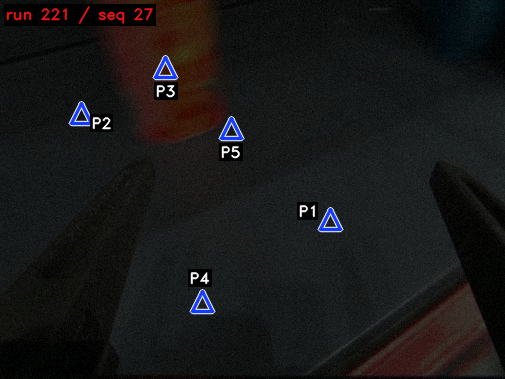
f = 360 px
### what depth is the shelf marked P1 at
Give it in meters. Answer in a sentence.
The shelf marked P1 is at a depth of 0.209 metres.

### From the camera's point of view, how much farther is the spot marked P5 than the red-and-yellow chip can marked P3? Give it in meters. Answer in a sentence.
Taking the red-and-yellow chip can marked P3 as the reference, the spot marked P5 is farther away by 0.036 metres.

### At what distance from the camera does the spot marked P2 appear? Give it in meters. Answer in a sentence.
The z-distance from the camera to the spot marked P2 is 0.284 metres.

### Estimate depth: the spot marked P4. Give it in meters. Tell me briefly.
The spot marked P4 sits 0.179 metres from the camera.

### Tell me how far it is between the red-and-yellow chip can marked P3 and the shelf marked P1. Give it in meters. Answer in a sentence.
The distance of the red-and-yellow chip can marked P3 from the shelf marked P1 is about 0.144 metres.

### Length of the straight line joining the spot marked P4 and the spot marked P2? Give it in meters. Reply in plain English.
Straight-line distance, the spot marked P4 to the spot marked P2: 0.190 metres.

